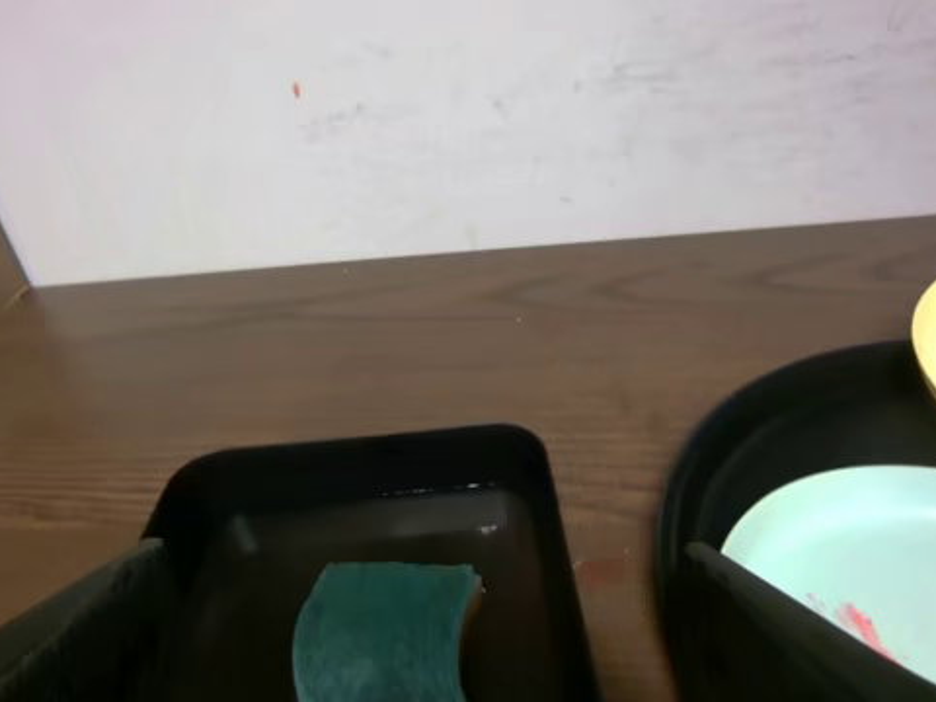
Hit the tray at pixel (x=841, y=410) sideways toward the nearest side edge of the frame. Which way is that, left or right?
Right
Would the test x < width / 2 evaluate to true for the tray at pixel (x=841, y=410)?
No
